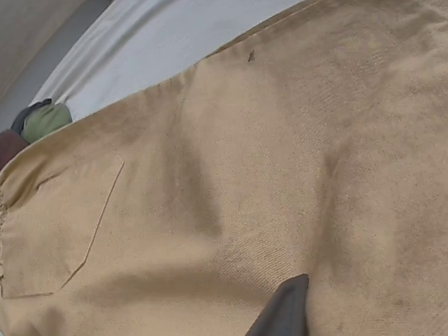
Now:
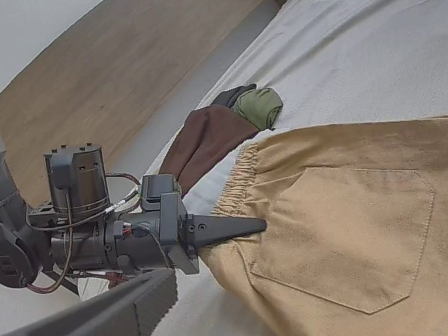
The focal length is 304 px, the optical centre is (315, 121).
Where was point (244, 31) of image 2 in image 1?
[72, 30]
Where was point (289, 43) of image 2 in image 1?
[100, 42]
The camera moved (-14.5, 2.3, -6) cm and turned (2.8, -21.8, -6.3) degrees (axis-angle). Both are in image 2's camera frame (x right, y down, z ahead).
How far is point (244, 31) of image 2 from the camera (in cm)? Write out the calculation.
Match in image 1: (72, 30)
Lens distortion: too large to triangulate
Depth ≈ 121.8 cm
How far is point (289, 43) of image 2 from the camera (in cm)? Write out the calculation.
Match in image 1: (100, 42)
Lens distortion: too large to triangulate
Depth ≈ 80.0 cm
